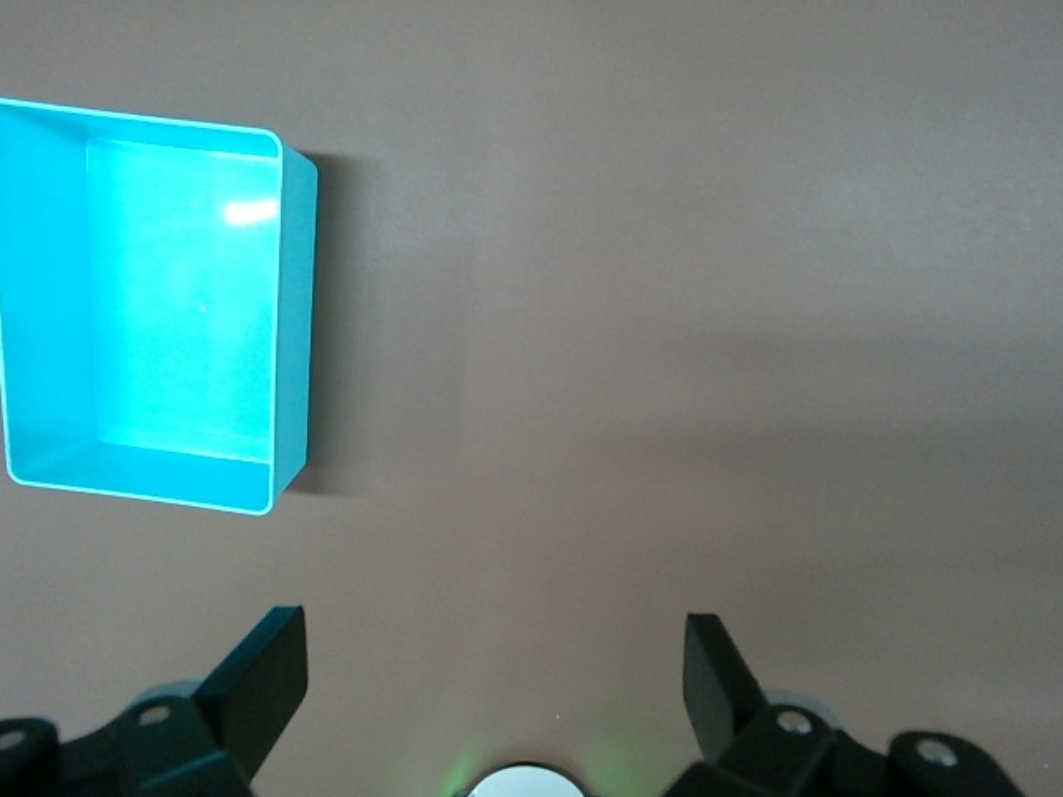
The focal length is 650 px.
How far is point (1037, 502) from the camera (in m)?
0.64
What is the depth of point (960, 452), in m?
0.63
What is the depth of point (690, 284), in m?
0.61
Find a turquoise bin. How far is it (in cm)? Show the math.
Location: (156, 236)
Edges: (145, 498), (159, 118)
Apparent size = √((159 − 145)² + (498 − 118)²) = 380 px
Physical size ≈ 32.4 cm
Depth = focal length × physical size / apparent size = 650 × 32.4 / 380 = 55.4 cm
